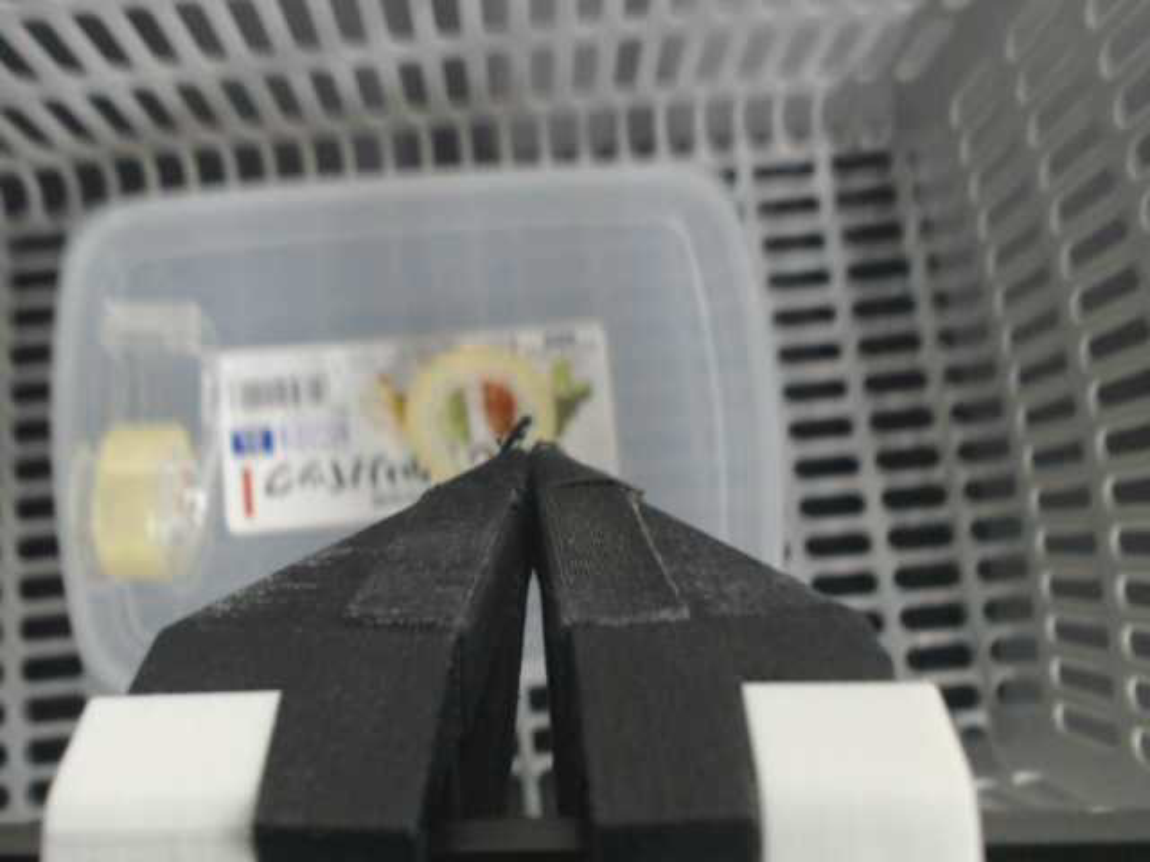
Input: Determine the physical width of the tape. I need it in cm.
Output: 3.1 cm
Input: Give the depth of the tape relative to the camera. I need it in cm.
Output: 29.6 cm
